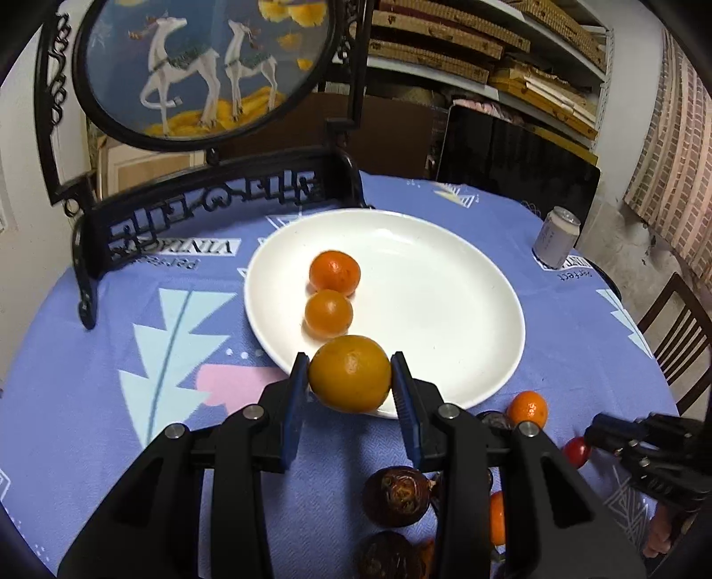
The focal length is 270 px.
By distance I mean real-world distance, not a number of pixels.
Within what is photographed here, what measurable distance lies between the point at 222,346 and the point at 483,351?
221mm

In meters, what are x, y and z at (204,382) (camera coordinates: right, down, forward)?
(-0.111, 0.069, 0.175)

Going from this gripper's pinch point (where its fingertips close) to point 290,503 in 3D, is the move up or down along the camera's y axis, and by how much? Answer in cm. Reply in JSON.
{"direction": "down", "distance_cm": 9.3}

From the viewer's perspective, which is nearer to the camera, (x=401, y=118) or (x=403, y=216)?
(x=403, y=216)

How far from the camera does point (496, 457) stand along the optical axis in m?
0.060

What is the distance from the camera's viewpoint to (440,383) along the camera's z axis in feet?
0.633

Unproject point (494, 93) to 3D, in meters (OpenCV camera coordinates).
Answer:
(0.602, -0.838, 0.823)

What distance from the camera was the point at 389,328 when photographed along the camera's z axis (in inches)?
9.16

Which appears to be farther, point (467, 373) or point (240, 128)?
point (240, 128)

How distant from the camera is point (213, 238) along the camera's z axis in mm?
307

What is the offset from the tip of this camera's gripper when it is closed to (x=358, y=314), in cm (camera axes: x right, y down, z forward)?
(0.5, -1.4, 10.9)

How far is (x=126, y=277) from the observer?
0.771 ft

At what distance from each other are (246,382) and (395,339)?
0.407ft

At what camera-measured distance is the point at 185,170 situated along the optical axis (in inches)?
9.60

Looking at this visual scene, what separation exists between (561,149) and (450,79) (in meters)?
0.593

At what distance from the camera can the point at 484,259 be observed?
28.4cm

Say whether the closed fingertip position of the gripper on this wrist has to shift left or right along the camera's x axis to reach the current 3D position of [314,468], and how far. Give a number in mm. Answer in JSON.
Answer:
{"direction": "left", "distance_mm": 24}

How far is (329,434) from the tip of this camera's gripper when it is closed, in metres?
0.071

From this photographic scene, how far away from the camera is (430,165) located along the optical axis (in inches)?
40.17

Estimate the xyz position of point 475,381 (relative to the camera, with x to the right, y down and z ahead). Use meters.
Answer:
(0.094, 0.070, 0.186)

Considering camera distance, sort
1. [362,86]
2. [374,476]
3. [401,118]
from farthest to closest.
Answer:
[401,118] → [362,86] → [374,476]

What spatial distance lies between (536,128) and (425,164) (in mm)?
630

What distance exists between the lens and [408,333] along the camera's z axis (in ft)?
0.758

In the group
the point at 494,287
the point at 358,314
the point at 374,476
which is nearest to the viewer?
the point at 374,476

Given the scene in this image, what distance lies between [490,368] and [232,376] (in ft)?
0.659

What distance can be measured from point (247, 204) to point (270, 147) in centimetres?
74.6

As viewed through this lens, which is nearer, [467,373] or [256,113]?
[467,373]
